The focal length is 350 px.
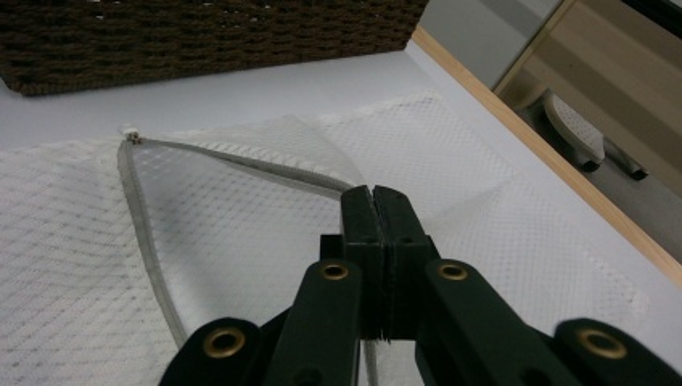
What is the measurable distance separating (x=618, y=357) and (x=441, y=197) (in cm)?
24.5

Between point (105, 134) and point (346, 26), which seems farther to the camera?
point (346, 26)

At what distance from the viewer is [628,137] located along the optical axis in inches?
45.13

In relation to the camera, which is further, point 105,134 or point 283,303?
point 105,134

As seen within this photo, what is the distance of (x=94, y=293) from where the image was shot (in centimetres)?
17.1

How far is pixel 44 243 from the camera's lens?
17.7 centimetres

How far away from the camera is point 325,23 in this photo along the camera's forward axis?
32.3cm

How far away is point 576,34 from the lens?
3.833 ft

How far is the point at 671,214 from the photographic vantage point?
1.600 meters

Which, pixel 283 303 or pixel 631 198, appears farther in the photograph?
pixel 631 198

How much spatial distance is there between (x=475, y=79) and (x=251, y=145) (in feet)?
1.209

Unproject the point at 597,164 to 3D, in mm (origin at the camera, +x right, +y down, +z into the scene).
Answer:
(1180, -127, 1592)

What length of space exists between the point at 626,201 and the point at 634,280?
1.611 meters

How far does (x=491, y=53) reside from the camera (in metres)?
1.336

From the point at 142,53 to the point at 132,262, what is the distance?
150 mm

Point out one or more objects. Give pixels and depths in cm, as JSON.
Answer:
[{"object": "grey zipper tape", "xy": [152, 266], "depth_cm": 18.7}]

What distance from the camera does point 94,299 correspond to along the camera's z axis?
0.170 meters

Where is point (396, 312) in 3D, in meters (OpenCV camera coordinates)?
(0.013, 0.028, 0.080)
